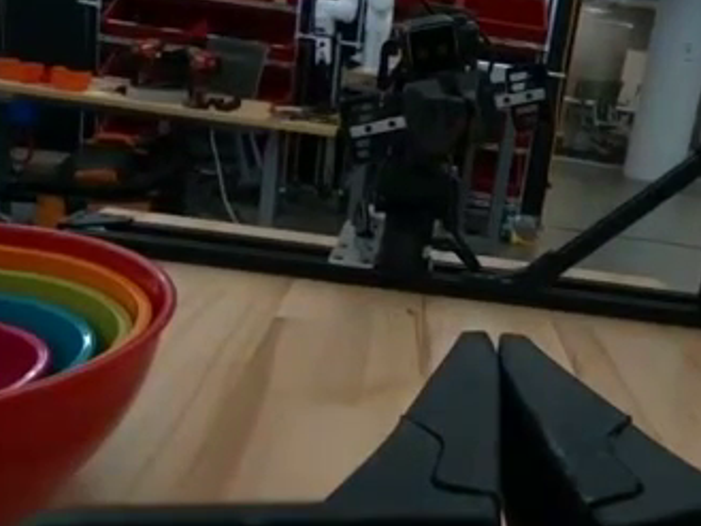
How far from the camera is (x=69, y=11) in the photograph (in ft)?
14.663

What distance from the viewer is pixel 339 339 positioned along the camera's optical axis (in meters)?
0.619

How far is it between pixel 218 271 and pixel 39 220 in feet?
8.031

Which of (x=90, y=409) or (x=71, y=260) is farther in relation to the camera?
(x=71, y=260)

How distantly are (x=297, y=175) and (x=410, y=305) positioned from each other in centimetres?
306.0

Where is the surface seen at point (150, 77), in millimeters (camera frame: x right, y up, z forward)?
(-831, 788, 3058)

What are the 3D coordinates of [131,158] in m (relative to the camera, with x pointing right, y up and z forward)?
(-0.900, 0.439, 3.041)

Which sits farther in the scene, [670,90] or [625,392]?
[670,90]

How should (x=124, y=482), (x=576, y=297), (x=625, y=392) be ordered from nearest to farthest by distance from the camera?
(x=124, y=482) → (x=625, y=392) → (x=576, y=297)

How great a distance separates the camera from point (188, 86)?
9.966 ft

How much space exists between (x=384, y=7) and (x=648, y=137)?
120.94 inches

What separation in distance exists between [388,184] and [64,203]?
245.5 centimetres

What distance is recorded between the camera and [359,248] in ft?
2.643

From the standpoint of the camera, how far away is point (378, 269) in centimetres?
75.9

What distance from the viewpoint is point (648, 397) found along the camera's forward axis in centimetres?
55.6

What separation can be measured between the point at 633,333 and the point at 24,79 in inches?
118.57

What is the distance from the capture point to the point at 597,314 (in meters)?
0.745

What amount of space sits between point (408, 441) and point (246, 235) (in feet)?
2.572

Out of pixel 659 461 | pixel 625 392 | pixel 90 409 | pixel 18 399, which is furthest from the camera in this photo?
pixel 625 392

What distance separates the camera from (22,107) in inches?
138.89

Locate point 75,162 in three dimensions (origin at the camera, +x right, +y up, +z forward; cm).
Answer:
(-109.6, 40.8, 297.6)

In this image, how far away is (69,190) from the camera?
2.867 metres
